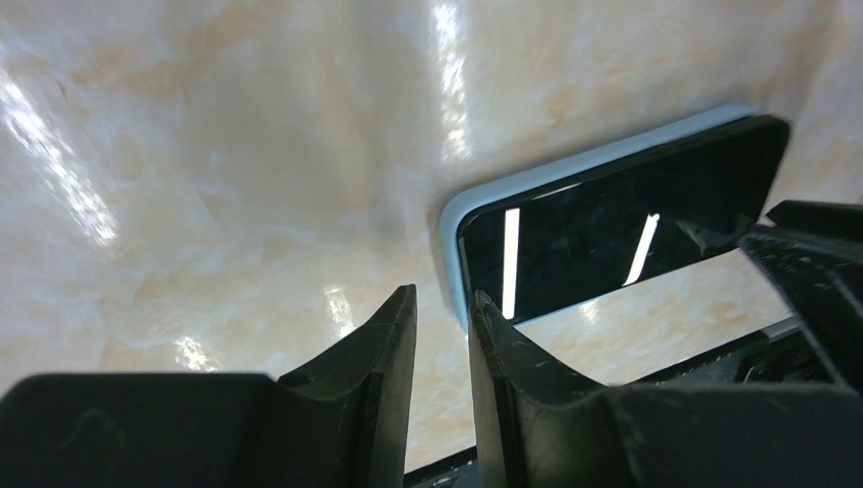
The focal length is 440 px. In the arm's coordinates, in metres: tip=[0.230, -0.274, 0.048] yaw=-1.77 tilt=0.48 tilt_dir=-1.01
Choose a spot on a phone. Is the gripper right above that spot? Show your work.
Phone: at (582, 226)
Spot straight below the gripper: (408, 250)
Error right in the picture ≈ 0.070 m
Error up in the picture ≈ 0.005 m
Picture right, in the arm's axes = (cos(yaw), sin(yaw)) = (cos(-1.77), sin(-1.77)) = (-0.198, -0.980)
Picture up, in the arm's axes = (-sin(yaw), cos(yaw)) = (0.980, -0.198)
Move = error right × picture right + error up × picture up = 0.070 × (-0.198, -0.980) + 0.005 × (0.980, -0.198) = (-0.009, -0.070) m
Target = tip + move = (0.230, -0.274) + (-0.009, -0.070) = (0.221, -0.344) m
Distance to move = √((-0.009)² + (-0.070)²) = 0.071 m
Lined up (within 0.02 m)? 0.071 ≥ 0.02, so no
